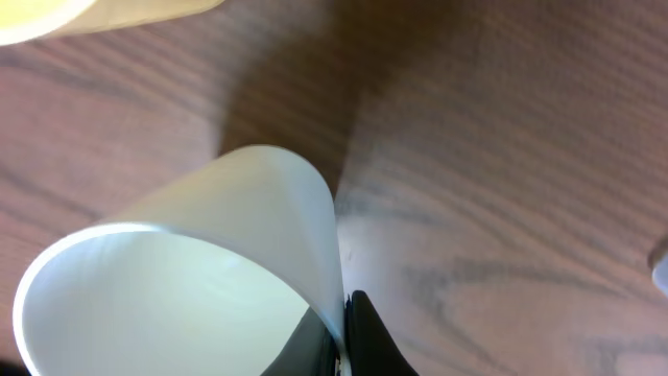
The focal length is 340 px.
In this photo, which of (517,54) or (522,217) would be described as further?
(522,217)

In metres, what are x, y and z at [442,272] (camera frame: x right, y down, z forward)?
(0.050, 0.040, 0.168)

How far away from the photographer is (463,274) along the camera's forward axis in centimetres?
16.7

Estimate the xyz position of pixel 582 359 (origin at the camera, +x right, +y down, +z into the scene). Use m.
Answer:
(0.137, 0.095, 0.189)

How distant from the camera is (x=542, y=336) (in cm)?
18.3

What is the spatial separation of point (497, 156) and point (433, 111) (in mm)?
34

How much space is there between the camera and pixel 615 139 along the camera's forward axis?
0.448 feet

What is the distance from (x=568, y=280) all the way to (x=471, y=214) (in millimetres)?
65

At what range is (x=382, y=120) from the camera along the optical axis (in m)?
0.14

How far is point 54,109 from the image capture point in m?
0.14

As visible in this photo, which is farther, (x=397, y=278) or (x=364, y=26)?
(x=397, y=278)

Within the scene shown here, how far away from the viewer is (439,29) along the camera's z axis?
12.2 cm

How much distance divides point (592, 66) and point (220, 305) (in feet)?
0.56

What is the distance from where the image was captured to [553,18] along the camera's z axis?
0.392ft

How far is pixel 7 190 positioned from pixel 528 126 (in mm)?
234

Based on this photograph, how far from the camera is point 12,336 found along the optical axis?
0.661 feet
